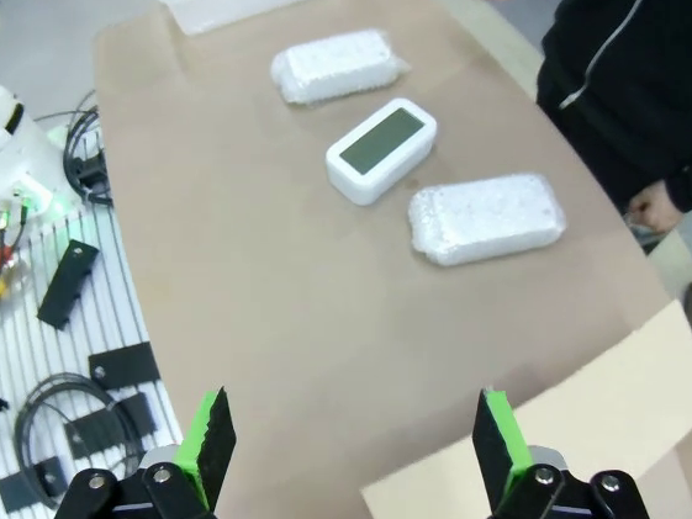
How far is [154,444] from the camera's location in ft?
1.80

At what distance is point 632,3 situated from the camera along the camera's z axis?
0.43 m

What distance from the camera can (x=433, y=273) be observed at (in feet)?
1.61

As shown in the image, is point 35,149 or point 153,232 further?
point 35,149

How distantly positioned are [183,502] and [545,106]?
810 millimetres

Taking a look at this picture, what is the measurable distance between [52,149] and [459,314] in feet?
2.41

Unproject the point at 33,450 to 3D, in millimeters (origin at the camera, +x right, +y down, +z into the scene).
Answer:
(-494, 301, 540)

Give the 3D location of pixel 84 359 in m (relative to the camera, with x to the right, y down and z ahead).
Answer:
(-0.406, 0.154, 0.602)

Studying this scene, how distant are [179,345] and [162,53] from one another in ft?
1.63

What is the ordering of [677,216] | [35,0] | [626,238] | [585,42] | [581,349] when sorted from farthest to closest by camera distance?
1. [35,0]
2. [677,216]
3. [585,42]
4. [626,238]
5. [581,349]

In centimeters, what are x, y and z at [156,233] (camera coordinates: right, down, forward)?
(-23.5, -3.3, 52.1)

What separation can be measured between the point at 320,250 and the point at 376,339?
0.392ft

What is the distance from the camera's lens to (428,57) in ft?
2.06

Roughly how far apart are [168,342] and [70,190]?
1.443 feet

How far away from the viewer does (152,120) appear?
594 millimetres

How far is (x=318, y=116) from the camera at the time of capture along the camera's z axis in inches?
22.92

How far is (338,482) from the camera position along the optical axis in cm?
40.7

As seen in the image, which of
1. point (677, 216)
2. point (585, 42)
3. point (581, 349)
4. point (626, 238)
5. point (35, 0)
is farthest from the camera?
point (35, 0)

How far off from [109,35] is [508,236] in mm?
775

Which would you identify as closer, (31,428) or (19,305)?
(31,428)

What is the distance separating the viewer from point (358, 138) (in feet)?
1.67

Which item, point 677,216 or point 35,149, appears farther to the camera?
point 35,149

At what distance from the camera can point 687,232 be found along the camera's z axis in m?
1.43
